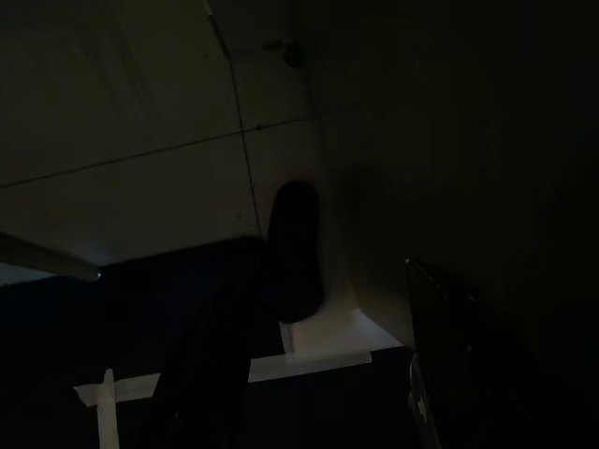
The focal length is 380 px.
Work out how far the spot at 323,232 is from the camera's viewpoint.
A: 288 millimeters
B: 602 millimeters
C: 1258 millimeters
B: 602 millimeters
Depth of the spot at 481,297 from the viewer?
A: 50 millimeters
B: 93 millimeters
B: 93 millimeters
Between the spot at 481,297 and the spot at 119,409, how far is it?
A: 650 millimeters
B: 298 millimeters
A: 650 millimeters
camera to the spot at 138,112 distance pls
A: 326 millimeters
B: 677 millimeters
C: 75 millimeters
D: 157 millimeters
B: 677 millimeters
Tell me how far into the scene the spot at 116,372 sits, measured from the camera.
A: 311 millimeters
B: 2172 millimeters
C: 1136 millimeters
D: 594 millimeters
D: 594 millimeters
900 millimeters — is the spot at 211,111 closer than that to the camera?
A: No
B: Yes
B: Yes
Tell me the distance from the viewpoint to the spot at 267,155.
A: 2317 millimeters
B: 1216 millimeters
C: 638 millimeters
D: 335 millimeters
C: 638 millimeters
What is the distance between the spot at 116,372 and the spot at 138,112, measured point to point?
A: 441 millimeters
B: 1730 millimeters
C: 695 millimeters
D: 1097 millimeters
A: 441 millimeters
